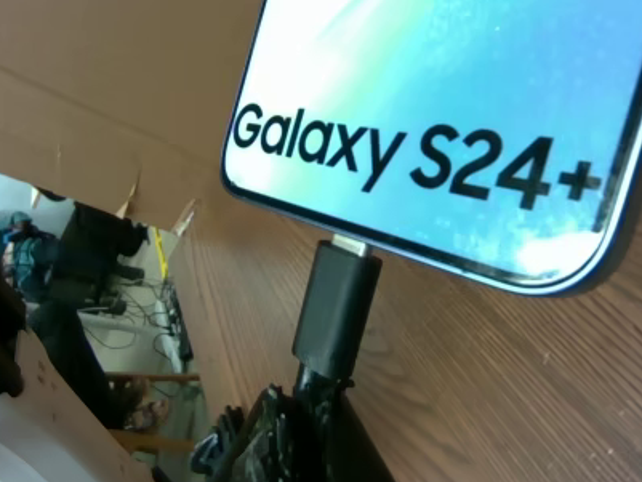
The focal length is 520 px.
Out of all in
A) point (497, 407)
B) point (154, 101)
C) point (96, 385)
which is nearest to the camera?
point (497, 407)

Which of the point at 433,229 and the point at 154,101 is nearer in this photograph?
the point at 433,229

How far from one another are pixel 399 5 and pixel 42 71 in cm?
76.6

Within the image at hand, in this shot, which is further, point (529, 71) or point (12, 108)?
point (12, 108)

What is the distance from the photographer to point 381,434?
1.431 feet

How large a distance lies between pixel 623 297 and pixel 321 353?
0.996 feet

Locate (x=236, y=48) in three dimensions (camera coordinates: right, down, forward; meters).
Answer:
(-0.134, -0.305, 0.813)

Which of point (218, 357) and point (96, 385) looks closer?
point (218, 357)

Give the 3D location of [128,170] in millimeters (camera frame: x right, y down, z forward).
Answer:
(-309, -113, 829)

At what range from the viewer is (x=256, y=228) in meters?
0.715

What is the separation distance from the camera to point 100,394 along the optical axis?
2006 mm

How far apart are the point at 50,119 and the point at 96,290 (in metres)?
3.060

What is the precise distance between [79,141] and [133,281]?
302.3cm

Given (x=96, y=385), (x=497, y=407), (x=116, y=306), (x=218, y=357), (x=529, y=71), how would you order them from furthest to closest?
(x=116, y=306)
(x=96, y=385)
(x=218, y=357)
(x=497, y=407)
(x=529, y=71)

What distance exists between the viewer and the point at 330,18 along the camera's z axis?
0.284ft

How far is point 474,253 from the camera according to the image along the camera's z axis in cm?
6.3

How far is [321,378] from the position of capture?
0.083 meters

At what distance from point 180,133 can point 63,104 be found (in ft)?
0.576

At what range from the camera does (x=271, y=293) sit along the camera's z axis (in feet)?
2.080

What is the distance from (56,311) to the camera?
192.8cm

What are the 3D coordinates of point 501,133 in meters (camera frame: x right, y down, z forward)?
(0.022, -0.013, 0.063)

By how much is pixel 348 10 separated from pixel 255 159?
1.18 inches

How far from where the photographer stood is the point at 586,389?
0.322 m
